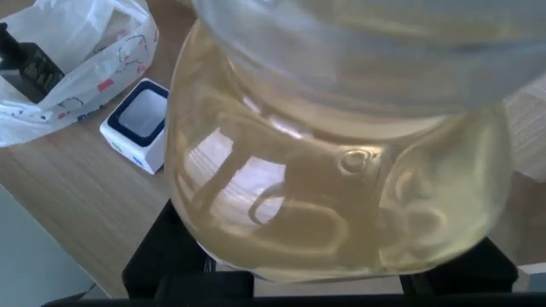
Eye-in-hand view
camera to the spot at pixel column 66, row 254 distance pls
[A] 62.5 cm
[B] 19.2 cm
[C] 112.8 cm
[D] 34.6 cm
D

How far from the camera would you say the spot at pixel column 94, row 235 is?
[A] 160.2 cm
[B] 35.8 cm
[C] 75.8 cm
B

What's nearer the camera in this picture, the spot at pixel column 121, row 16 or the spot at pixel column 110, row 213?
[A] the spot at pixel column 110, row 213
[B] the spot at pixel column 121, row 16
A

Can you tell how far the spot at pixel column 532, row 176 is from the camera?
[A] 35.9 cm
[B] 71.0 cm
[C] 18.2 cm
A

How far apart are the spot at pixel column 110, row 213 and the spot at pixel column 32, row 273 in real space, point to point?
[A] 20.7 cm
[B] 9.7 cm
[C] 44.2 cm
[D] 94.3 cm
D

Could you check if the spot at pixel column 128, row 31 is closer to the camera than 35 cm?
[A] Yes
[B] No
B

how far apart the spot at pixel column 94, row 235 and the spot at pixel column 121, row 16
[A] 40.1 cm
[B] 18.3 cm
A

